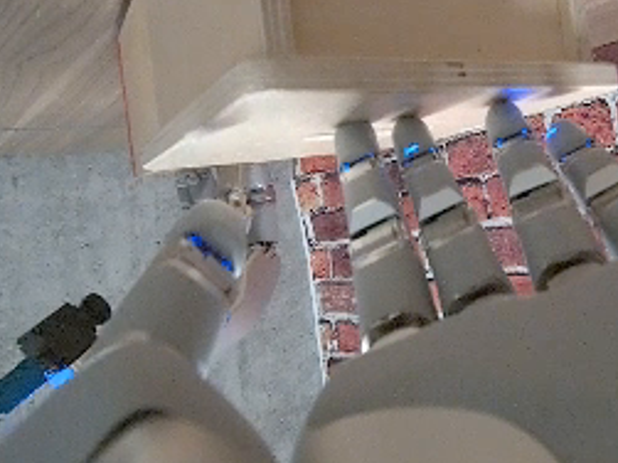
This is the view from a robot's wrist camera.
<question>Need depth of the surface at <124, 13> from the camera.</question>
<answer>39.1 centimeters</answer>
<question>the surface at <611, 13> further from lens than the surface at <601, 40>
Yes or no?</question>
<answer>No</answer>
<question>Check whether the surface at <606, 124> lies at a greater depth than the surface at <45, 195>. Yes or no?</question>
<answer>No</answer>
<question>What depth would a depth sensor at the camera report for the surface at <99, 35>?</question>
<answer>43.9 centimeters</answer>
